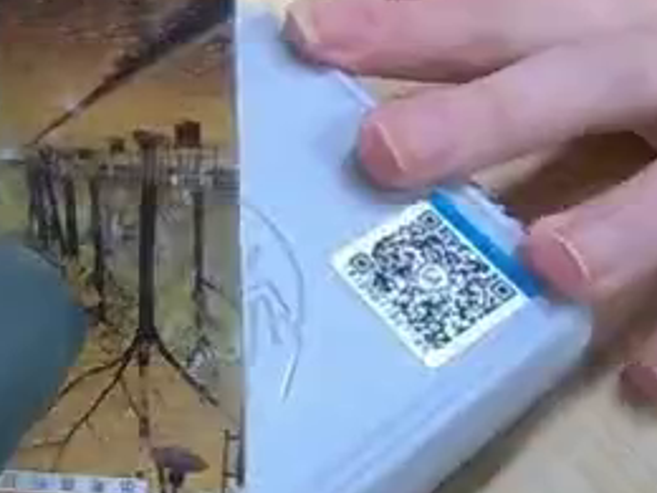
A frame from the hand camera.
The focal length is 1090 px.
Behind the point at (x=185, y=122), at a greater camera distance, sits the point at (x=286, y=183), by 0.06 meters.
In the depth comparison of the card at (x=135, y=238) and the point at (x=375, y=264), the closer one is the card at (x=135, y=238).
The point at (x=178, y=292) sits 0.12 meters from the camera.
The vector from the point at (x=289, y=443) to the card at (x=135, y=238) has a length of 0.04 meters.
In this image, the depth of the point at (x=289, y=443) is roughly 0.15 meters.
